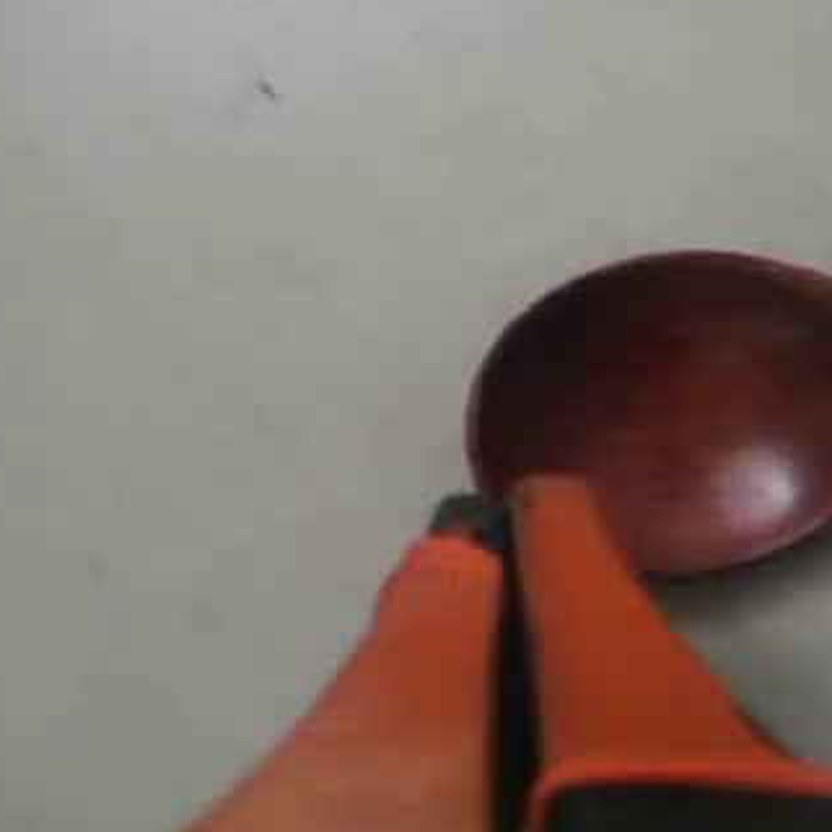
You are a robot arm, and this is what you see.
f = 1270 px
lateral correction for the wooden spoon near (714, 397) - Right
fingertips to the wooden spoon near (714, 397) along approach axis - 0.043m
